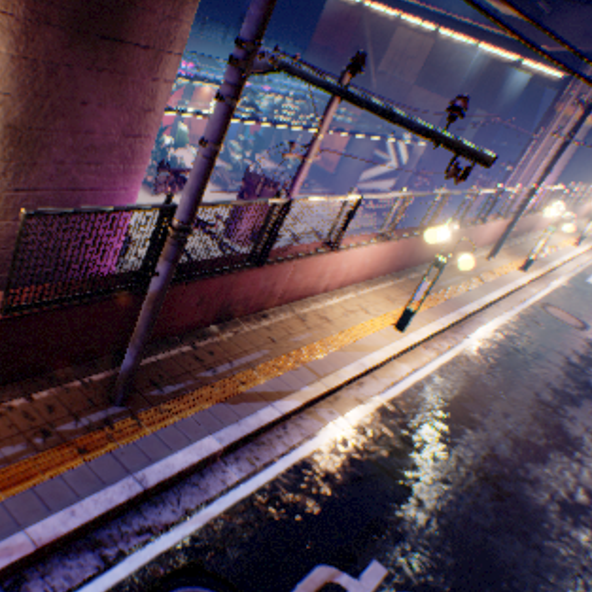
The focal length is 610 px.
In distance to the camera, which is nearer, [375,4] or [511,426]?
[511,426]

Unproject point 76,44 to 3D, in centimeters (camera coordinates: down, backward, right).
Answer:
(-288, -679, -256)

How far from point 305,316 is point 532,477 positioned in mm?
4539

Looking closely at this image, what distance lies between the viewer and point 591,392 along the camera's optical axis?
1517 cm

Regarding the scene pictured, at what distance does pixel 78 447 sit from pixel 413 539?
4.29m

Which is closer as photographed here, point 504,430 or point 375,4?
point 504,430

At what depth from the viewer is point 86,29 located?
6799 millimetres

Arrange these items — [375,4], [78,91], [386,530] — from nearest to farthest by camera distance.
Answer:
[78,91] < [386,530] < [375,4]

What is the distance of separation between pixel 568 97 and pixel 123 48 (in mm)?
29944

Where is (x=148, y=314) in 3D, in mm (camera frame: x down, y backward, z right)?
(223, -6488, -1658)

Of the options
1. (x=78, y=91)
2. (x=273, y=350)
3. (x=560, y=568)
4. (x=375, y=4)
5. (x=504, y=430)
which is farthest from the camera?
(x=375, y=4)

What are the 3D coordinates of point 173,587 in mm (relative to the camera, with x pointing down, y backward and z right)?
(2775, -5460, -1181)

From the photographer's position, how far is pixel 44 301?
6.14m

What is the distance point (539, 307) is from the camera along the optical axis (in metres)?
20.0

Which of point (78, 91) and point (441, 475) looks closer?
point (78, 91)

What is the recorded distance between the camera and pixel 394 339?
1248 centimetres

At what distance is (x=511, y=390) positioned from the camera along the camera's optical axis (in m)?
13.3

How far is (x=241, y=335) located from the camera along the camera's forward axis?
990cm

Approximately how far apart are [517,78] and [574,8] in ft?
76.1

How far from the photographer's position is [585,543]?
941 cm

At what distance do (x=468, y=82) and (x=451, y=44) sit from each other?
2881mm

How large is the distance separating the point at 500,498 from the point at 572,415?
15.7 ft

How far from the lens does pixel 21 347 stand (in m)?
6.24
